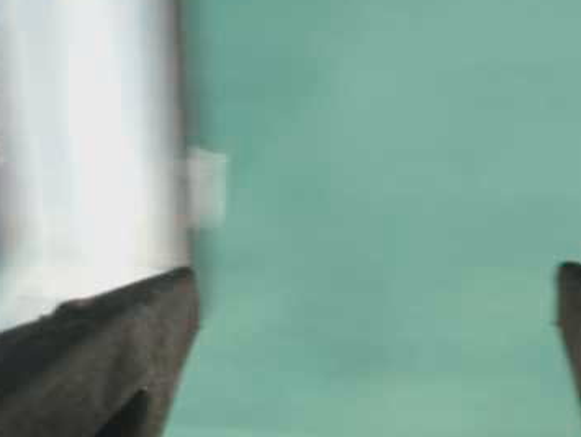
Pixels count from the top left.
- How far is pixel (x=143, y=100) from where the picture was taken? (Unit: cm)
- Close to 21.2 centimeters.
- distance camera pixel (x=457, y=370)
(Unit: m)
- Depth: 0.392 meters.
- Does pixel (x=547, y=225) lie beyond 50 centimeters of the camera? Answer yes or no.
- no
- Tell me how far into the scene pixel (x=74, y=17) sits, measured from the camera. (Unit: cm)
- I'd estimate 19.5 centimeters.
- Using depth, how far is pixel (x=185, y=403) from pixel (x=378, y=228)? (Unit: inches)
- Somewhere around 4.1 inches.
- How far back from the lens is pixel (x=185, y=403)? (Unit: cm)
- Roughly 40.8 centimeters.
